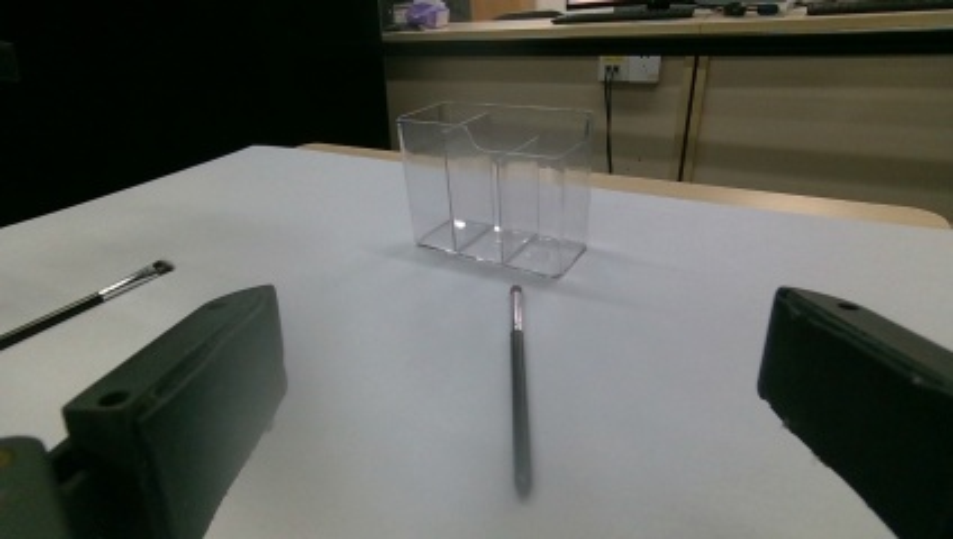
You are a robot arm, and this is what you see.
Sweeping sideways from the photo's centre, which direction gets you to the wall socket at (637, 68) before you hit the edge, right or left? right
Would turning the camera left reduce the error in centring the wall socket? no
